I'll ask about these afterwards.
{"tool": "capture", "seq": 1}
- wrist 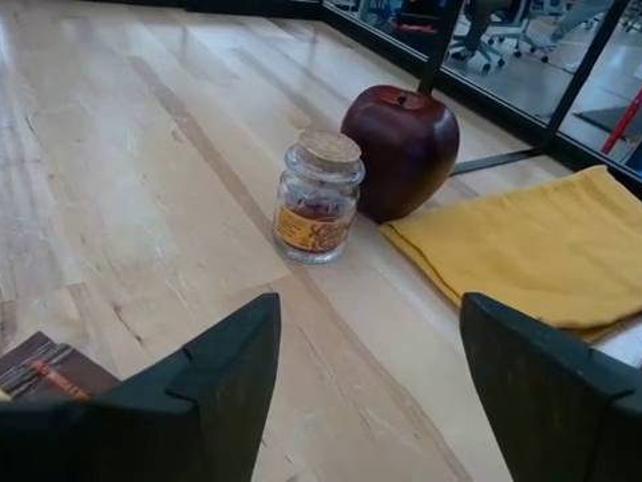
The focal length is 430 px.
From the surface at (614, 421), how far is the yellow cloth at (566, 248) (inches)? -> Around 9.9 inches.
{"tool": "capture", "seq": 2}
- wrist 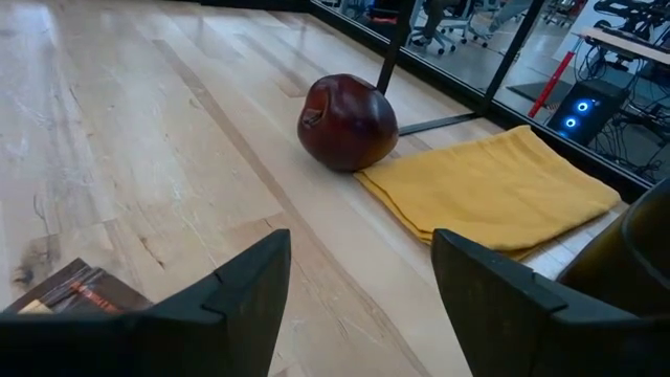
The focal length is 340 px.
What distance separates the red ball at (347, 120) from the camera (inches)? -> It's 9.0 inches away.
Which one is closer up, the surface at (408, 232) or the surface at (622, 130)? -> The surface at (408, 232).
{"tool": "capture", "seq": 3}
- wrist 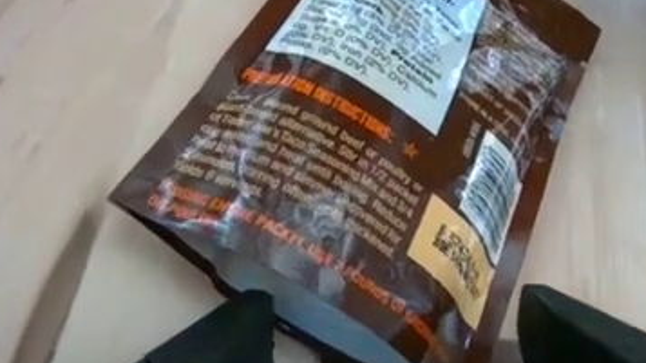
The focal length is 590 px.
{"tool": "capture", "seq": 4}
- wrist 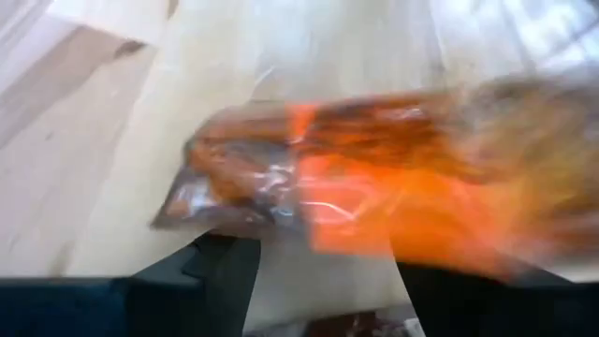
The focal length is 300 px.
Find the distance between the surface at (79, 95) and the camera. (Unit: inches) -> 4.3 inches.
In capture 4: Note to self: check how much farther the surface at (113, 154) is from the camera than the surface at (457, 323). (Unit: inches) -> 1.4 inches.
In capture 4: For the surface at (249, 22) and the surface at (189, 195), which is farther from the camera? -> Farther: the surface at (249, 22)
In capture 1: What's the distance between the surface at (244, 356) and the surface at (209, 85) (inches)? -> It comes to 13.7 inches.
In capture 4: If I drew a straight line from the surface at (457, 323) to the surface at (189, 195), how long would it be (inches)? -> Around 3.3 inches, point to point.
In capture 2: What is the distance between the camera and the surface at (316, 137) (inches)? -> About 9.4 inches from the camera.
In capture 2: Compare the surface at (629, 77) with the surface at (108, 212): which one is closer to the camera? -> The nearer one is the surface at (108, 212).
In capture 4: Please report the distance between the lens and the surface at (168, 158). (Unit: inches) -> Close to 4.3 inches.
